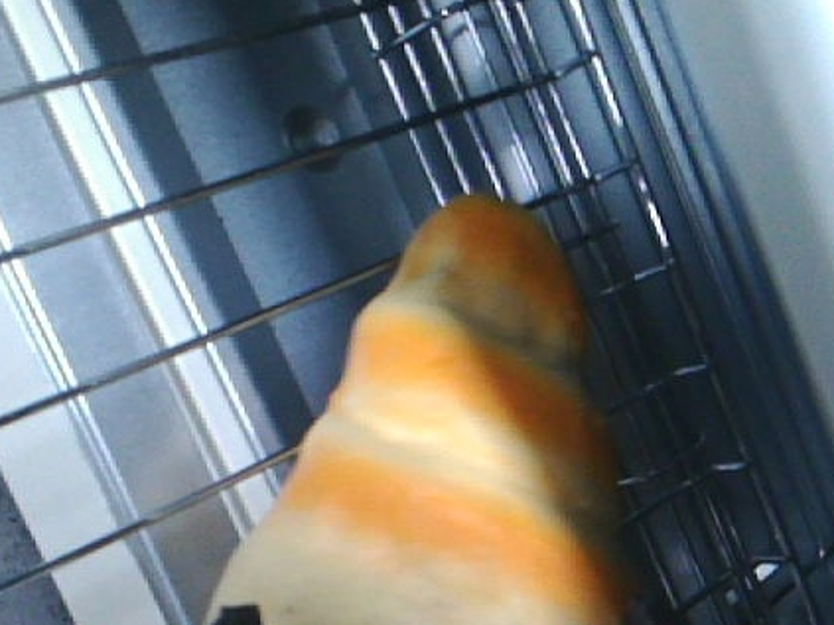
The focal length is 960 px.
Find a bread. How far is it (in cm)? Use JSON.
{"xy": [434, 578], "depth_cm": 12.9}
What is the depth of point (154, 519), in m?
0.191
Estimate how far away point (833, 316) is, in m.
0.070
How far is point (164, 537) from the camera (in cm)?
19.3
